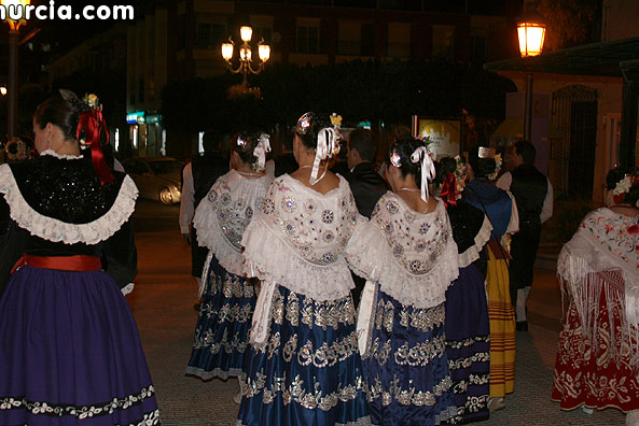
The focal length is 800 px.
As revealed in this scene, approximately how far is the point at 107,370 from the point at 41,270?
598 mm

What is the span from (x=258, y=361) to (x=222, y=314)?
180 centimetres

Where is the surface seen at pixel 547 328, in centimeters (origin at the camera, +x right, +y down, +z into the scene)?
(260, 132, 904)

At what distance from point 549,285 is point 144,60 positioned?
144 feet

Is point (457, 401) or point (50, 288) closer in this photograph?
point (50, 288)

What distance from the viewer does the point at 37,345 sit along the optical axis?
12.6 feet

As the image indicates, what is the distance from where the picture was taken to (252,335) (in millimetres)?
4734

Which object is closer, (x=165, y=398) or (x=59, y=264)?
(x=59, y=264)

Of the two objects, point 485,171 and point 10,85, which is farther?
point 10,85

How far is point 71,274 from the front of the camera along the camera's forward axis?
398 centimetres

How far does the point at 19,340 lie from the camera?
386 centimetres

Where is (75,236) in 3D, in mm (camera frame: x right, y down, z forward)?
(-1219, 116, 3977)

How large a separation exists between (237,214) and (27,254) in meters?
2.49

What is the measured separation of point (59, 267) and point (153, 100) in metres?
47.8

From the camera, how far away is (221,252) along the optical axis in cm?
639

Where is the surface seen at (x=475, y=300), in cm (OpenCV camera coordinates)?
(111, 63, 566)

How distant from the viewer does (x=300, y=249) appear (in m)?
4.67

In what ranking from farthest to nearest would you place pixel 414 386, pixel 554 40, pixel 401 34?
pixel 401 34
pixel 554 40
pixel 414 386

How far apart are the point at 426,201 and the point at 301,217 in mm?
868

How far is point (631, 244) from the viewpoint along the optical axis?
581 cm

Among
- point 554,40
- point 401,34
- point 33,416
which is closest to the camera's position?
point 33,416

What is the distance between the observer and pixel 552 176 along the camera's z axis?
2211cm

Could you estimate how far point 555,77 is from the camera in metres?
16.3
